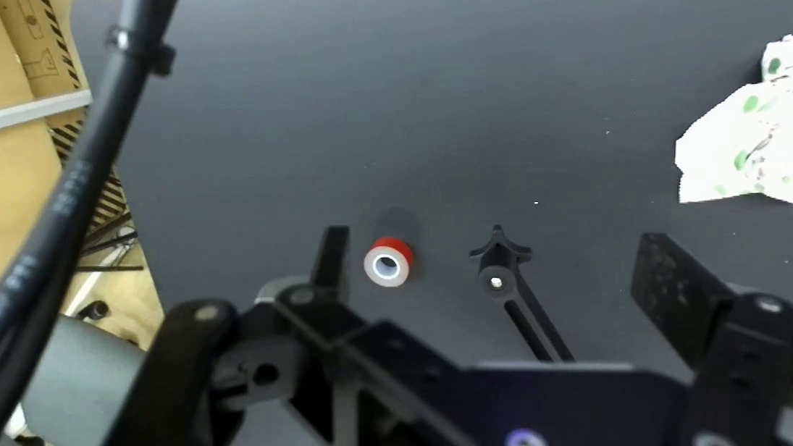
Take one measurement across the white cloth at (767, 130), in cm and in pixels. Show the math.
True size ≈ 12.9 cm
Edge pixels: (764, 193), (772, 43)
Apparent size = sqrt((772 - 764)^2 + (193 - 43)^2) = 150 px
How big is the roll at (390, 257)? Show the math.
True size ≈ 5.8 cm
Edge pixels: (377, 284), (399, 240)
Apparent size = sqrt((399 - 377)^2 + (284 - 240)^2) = 49 px
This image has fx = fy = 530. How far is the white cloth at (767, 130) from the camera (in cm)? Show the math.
Distance = focal length * true size / apparent size = 530 * 12.9 / 150 = 45.6 cm
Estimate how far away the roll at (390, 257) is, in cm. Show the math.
Distance = focal length * true size / apparent size = 530 * 5.8 / 49 = 62.7 cm
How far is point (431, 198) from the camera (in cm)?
58.6
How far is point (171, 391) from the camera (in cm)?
8.6
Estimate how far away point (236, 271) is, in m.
0.691
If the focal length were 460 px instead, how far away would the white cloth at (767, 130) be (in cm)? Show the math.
Distance = focal length * true size / apparent size = 460 * 12.9 / 150 = 39.6 cm
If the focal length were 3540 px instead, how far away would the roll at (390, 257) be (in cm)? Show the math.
Distance = focal length * true size / apparent size = 3540 * 5.8 / 49 = 419.0 cm
